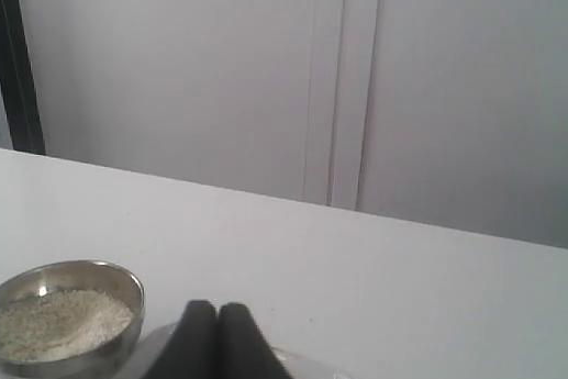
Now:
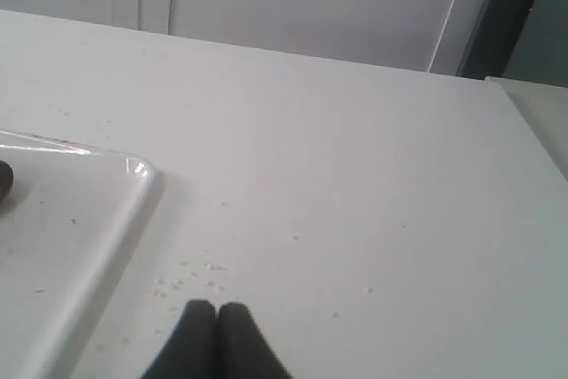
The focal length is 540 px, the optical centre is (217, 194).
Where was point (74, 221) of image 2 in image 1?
out of view
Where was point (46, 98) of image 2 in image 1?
[256, 289]
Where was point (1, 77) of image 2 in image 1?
[217, 262]
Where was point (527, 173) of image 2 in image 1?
out of view
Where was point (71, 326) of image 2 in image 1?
out of view
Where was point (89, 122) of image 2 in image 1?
[296, 322]
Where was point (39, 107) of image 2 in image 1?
[250, 300]
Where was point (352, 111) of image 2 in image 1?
out of view
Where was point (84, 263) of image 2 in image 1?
out of view
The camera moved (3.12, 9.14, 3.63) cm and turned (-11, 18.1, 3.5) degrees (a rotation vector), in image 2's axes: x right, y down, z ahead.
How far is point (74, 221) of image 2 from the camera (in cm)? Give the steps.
Same point in image 1: out of view, so can't triangulate
Depth by eye ≈ 40.0 cm
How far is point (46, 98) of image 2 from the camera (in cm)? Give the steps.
Same point in image 1: (256, 289)
Lens distortion: small
Without the rotation = (256, 289) rotated by (11, -18.1, -3.5) degrees = (86, 187)
Shift in y = 187 − 98 = 89 px
Pixels from centre = 187 − 194 = -7 px
Depth = (focal length × move down − pixels from centre × move ahead) ÷ shift = (540 × 9.14 − (-7) × 3.63) ÷ 89 = (4935.6 − (-25.41)) ÷ 89 = 4961.01 ÷ 89 = 55.7 cm
